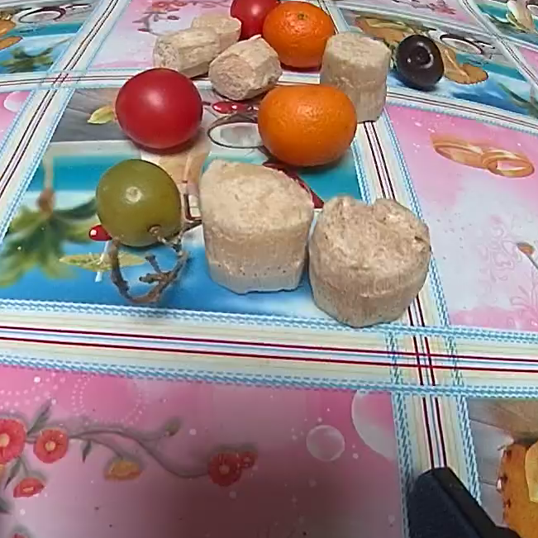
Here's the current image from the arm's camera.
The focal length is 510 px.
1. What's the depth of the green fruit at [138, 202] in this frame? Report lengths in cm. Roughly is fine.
14 cm.
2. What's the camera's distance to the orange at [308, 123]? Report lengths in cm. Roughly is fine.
16 cm.
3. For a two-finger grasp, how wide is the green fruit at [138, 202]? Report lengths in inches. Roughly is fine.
1 in.
